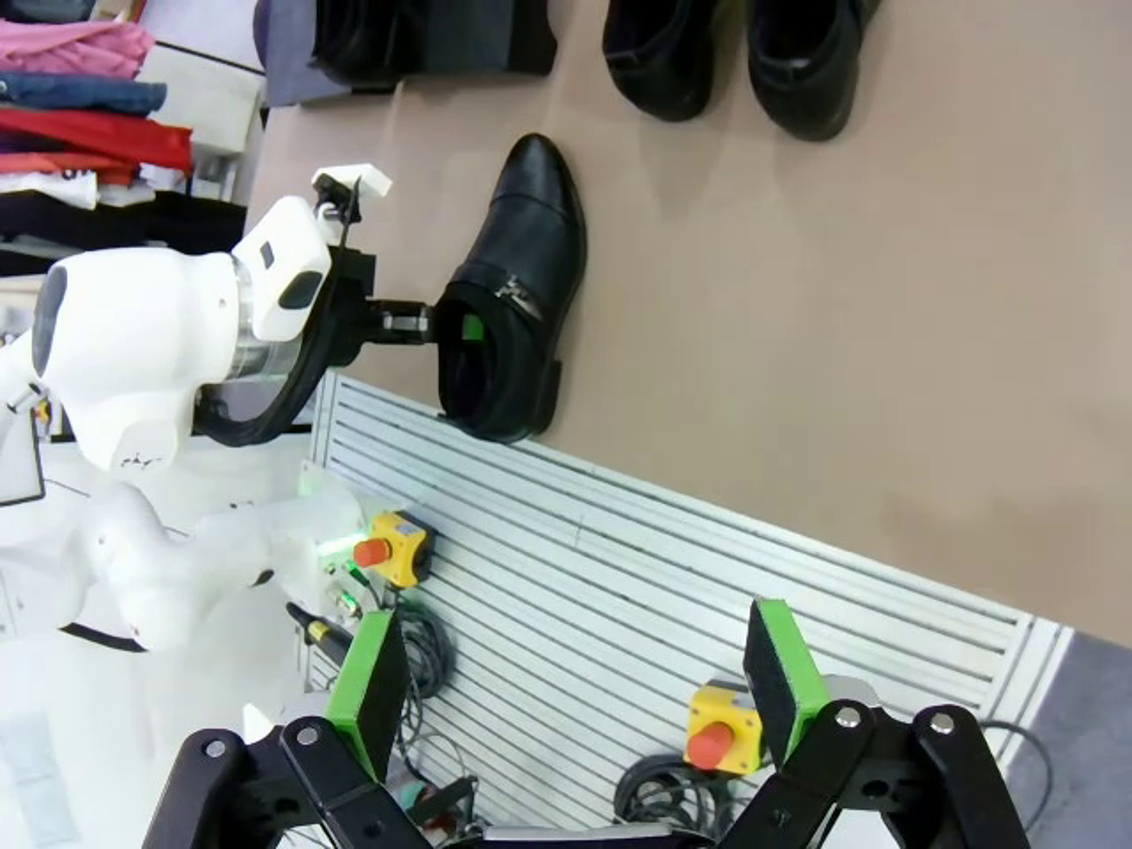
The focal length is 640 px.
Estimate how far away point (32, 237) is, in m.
1.25
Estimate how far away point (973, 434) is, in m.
0.38
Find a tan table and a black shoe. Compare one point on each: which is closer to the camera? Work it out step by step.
Tan table: pixel (867, 338), depth ≈ 42.0 cm
Black shoe: pixel (527, 239), depth ≈ 51.4 cm
Comparison: 42.0 < 51.4
Closer: tan table
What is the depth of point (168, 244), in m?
1.64
